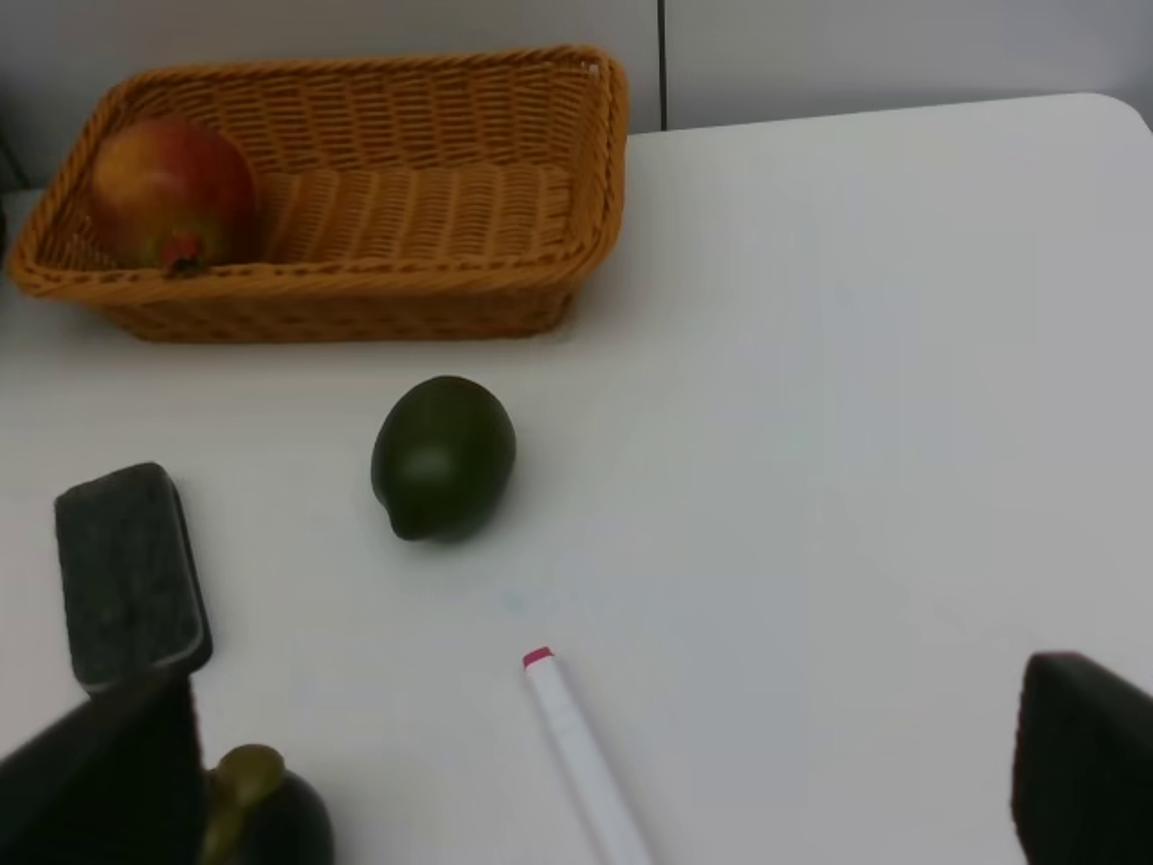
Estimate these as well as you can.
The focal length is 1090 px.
Operator: What's the biggest dimension of the tan basket?
Robot: 294 millimetres
Operator: Guess how far the tan basket is from the lens.
Robot: 648 millimetres
Operator: What's the 3D distance the tan basket seen at (442, 193) to the marker seen at (609, 820)?
Robot: 399 millimetres
